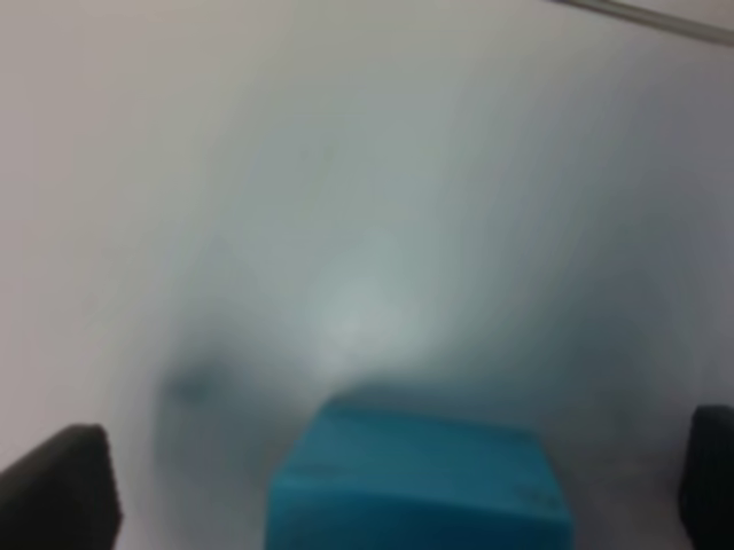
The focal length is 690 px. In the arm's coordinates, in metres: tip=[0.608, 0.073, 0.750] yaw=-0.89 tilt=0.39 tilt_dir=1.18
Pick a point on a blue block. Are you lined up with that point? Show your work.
Blue block: at (420, 481)
Spot straight below the gripper: (391, 456)
Error right in the image ≈ 0.007 m
Error up in the image ≈ -0.001 m
Image right, in the arm's axes = (cos(yaw), sin(yaw)) = (cos(-0.89), sin(-0.89)) = (0.629, -0.777)
Image up, in the arm's axes = (-sin(yaw), cos(yaw)) = (0.777, 0.629)
Move = error right * image right + error up * image up = 0.007 * (0.629, -0.777) + (-0.001) * (0.777, 0.629) = (0.004, -0.006) m
Goal = tip + move = (0.608, 0.073) + (0.004, -0.006) = (0.612, 0.067) m
Distance to move = sqrt(0.004^2 + (-0.006)^2) = 0.007 m
Lined up (within 0.02 m)? 0.007 < 0.02, so yes
